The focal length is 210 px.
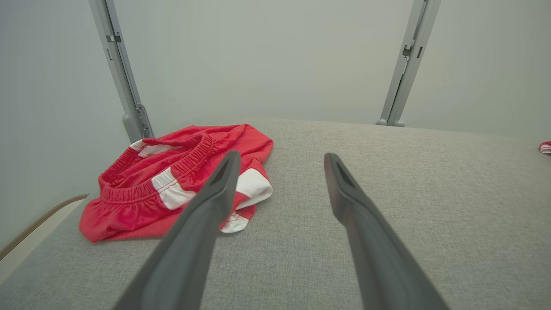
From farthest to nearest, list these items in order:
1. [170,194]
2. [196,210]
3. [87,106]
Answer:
[87,106], [170,194], [196,210]

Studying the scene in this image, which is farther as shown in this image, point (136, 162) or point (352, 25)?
point (352, 25)

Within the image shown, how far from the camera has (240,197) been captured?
21.0cm

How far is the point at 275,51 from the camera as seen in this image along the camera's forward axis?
2.341 ft

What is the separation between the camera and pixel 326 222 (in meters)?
0.23

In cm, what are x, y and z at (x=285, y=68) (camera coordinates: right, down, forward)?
(3.7, -28.3, 74.2)

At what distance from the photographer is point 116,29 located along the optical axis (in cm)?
69.8

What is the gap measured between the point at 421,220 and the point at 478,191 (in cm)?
11.5

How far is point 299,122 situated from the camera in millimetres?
456

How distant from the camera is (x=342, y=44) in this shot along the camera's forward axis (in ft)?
2.25

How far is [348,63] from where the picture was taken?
71.5 centimetres

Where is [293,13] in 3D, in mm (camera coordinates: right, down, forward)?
(59, -425, 651)

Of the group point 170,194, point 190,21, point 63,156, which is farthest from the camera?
point 190,21

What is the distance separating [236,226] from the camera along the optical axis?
0.21 meters

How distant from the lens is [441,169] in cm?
30.6

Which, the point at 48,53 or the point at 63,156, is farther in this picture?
the point at 63,156

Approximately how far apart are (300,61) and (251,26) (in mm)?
196

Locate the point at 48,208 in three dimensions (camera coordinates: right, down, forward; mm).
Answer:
(-552, 145, 488)

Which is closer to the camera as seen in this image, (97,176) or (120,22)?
(97,176)

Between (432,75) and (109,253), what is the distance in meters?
0.93

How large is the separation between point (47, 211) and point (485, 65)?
1.34 m

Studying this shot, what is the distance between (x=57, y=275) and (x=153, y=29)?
2.528ft

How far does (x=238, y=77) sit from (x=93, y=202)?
2.051ft
